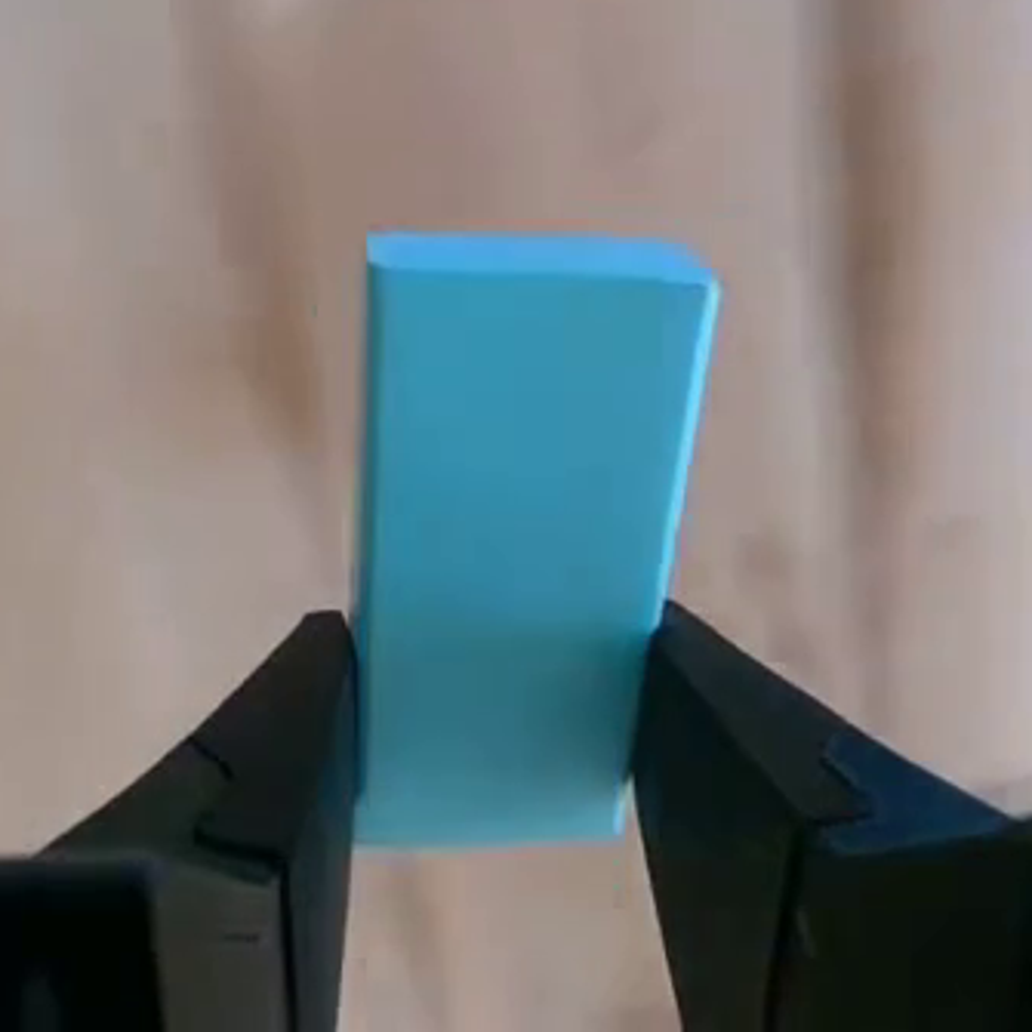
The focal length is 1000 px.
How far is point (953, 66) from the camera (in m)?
0.162
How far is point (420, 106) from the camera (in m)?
0.157
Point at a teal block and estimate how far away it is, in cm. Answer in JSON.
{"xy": [534, 328], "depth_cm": 8.3}
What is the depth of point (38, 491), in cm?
16.8
